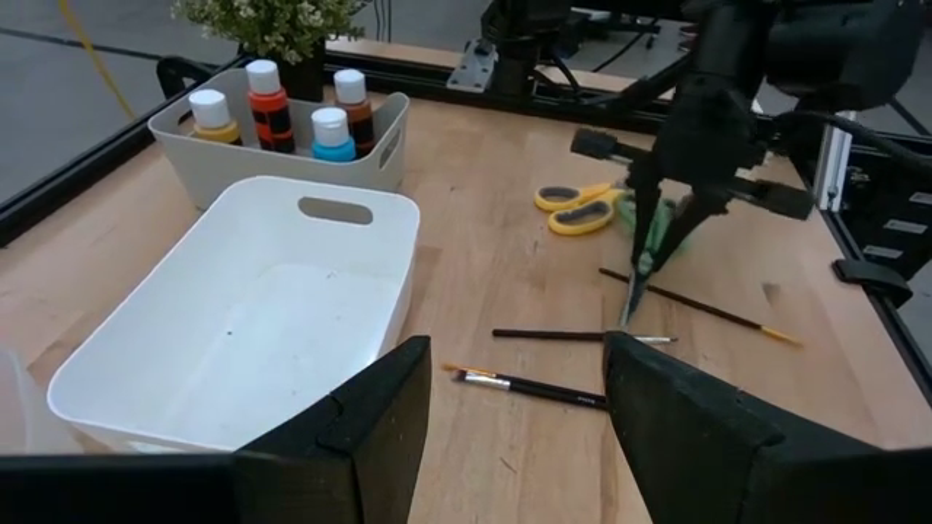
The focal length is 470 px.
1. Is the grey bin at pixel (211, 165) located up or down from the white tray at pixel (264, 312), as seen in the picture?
Up
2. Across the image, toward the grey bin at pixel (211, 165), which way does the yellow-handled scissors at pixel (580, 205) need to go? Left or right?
Left
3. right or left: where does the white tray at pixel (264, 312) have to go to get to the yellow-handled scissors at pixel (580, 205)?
Right
